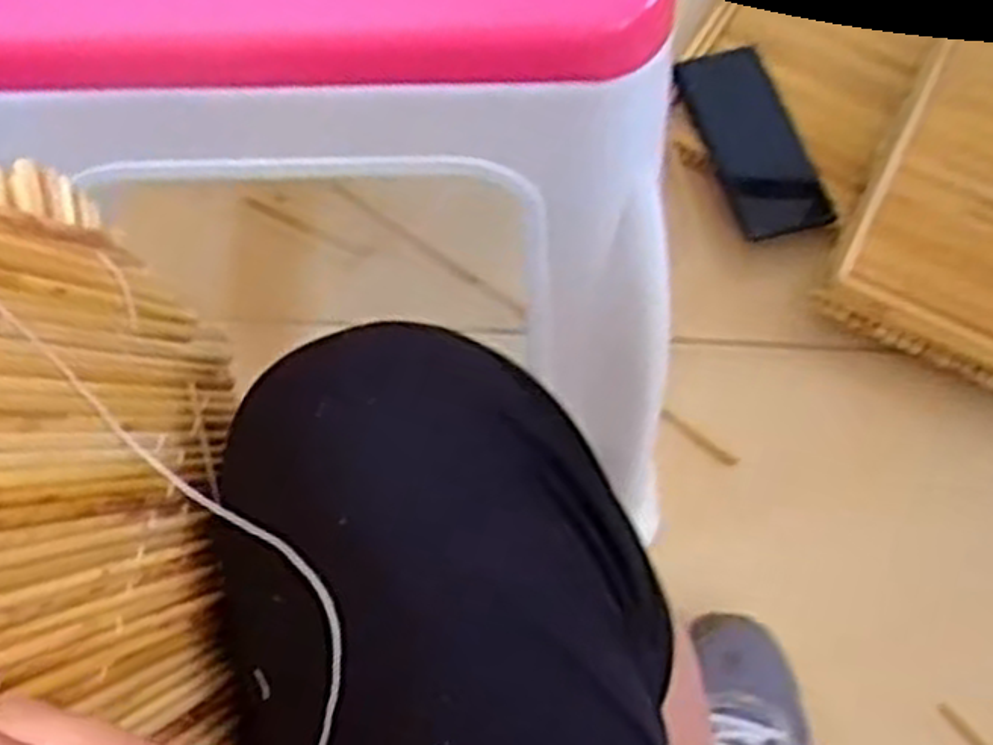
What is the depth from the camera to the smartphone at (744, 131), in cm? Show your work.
Edges: (708, 55), (795, 233)
Real span across the view: about 14.5 cm
Span in the image = sqrt((795 - 708)^2 + (233 - 55)^2) = 198 px
Focal length: about 1140 px
Depth = focal length * real span / span in the image = 1140 * 14.5 / 198 = 83.5 cm
